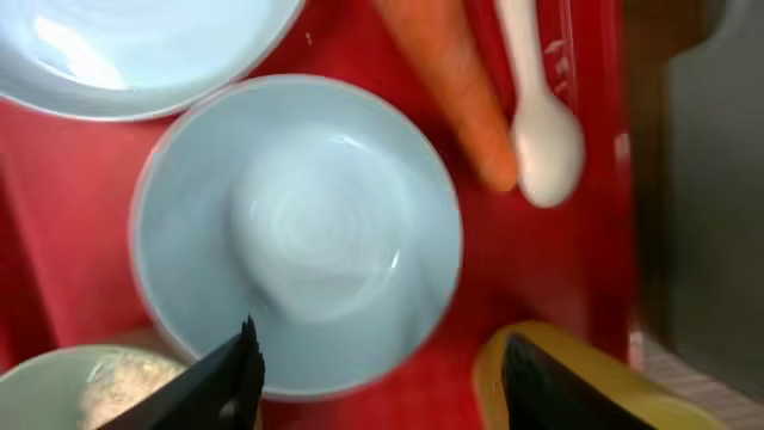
Which half of the picture would contain the part of the pale green bowl at (109, 388), right or left, after a flip that keeps the top and bottom edges where they are?
[a] right
[b] left
[a]
Which side of the image centre has room free of the pale green bowl at (109, 388), left or right?
[a] right
[b] left
[a]
